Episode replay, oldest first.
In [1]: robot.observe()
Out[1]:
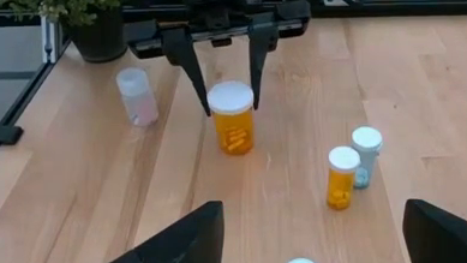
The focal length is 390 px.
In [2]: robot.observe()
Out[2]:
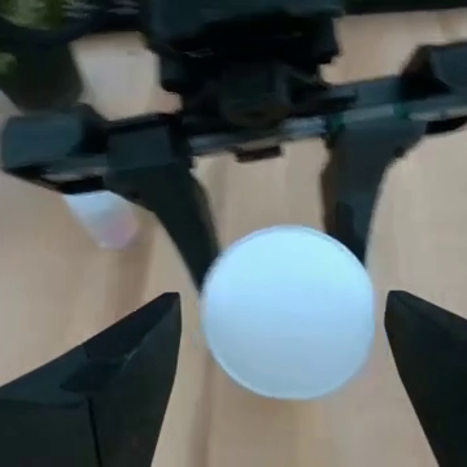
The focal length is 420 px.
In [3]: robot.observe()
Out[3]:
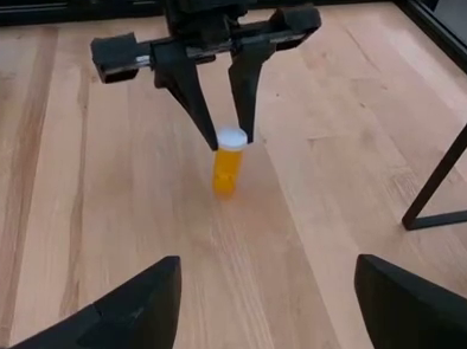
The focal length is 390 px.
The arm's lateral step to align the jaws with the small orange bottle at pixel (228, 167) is 1.3 centimetres to the left.
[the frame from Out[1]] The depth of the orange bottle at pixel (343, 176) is 32.9 centimetres.
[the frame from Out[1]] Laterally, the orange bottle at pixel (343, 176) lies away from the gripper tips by 4.6 centimetres to the right.
